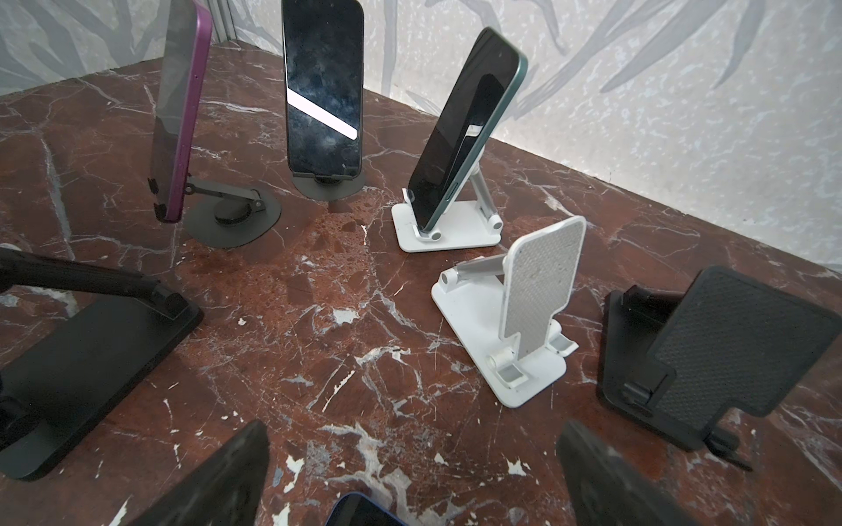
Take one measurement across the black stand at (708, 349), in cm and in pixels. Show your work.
Real size: about 11.5 cm
Endpoints: (670, 442), (740, 274)
Size in the image = sqrt((740 - 670)^2 + (442 - 274)^2) = 182 px
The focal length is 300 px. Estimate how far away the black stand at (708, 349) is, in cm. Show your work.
Depth = focal length * real size / size in the image = 300 * 11.5 / 182 = 19.0 cm
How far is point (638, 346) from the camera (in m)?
0.25
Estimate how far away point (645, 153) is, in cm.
41.9
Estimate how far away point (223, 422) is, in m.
0.19
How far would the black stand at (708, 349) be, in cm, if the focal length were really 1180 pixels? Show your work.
Depth = focal length * real size / size in the image = 1180 * 11.5 / 182 = 74.6 cm
